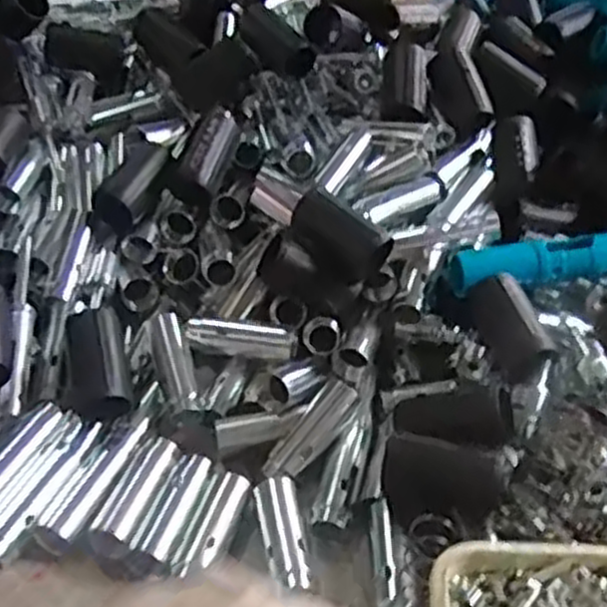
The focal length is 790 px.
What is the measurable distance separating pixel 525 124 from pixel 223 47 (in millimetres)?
238

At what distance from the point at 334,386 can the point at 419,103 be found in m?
0.239

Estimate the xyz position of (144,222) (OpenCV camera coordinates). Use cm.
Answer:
(-11.0, -5.6, 55.5)

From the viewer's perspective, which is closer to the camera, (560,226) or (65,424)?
(65,424)

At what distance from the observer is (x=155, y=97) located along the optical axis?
0.655 meters

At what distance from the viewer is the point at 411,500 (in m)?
0.405

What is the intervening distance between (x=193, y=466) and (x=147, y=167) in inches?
8.65

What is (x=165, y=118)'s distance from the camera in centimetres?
64.0

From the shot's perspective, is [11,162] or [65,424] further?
[11,162]

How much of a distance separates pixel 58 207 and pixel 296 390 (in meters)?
0.245

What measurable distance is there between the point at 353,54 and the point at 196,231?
0.701 ft

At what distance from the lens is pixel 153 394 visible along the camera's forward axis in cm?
49.6

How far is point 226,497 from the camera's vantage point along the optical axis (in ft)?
1.438

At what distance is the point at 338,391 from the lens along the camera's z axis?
466mm

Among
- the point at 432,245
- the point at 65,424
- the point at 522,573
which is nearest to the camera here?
the point at 522,573

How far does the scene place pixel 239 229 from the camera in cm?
56.4

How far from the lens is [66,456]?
1.507ft

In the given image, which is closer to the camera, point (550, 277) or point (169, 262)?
point (550, 277)

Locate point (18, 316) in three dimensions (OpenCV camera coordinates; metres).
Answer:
(-0.177, 0.008, 0.501)

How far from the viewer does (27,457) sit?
0.441m

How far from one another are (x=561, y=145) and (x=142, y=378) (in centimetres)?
35.7

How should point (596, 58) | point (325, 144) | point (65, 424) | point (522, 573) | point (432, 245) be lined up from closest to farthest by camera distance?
point (522, 573), point (65, 424), point (432, 245), point (325, 144), point (596, 58)

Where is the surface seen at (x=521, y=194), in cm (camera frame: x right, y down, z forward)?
(15.8, -7.8, 56.8)
